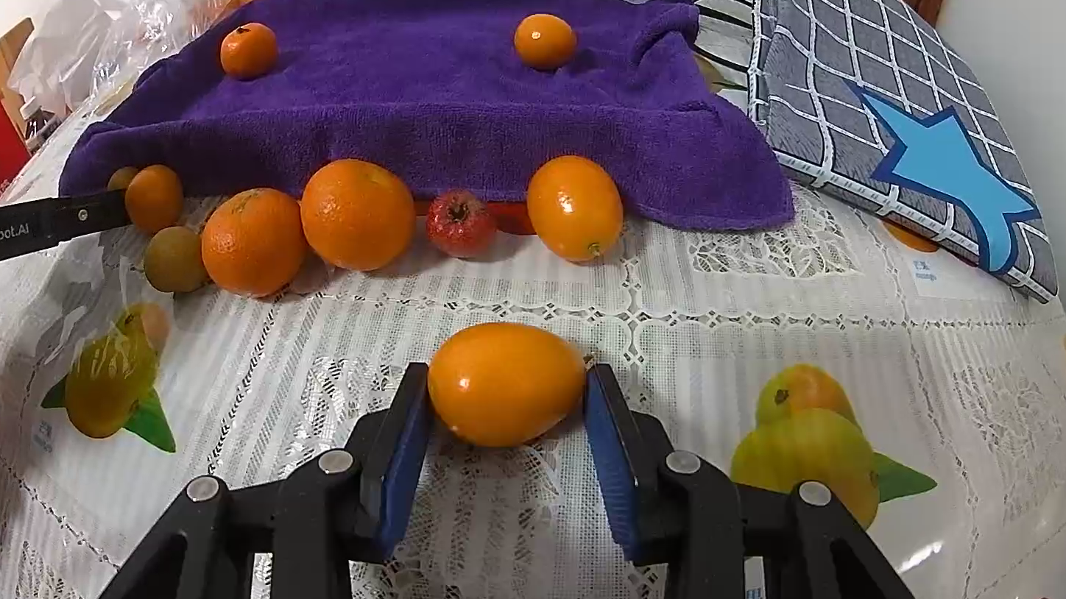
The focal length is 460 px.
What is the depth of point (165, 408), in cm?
11.7
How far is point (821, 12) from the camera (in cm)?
23.9
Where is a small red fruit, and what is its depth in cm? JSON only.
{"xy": [459, 224], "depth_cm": 14.7}
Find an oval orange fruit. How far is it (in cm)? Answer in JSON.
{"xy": [573, 206], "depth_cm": 14.3}
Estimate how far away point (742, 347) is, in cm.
13.1
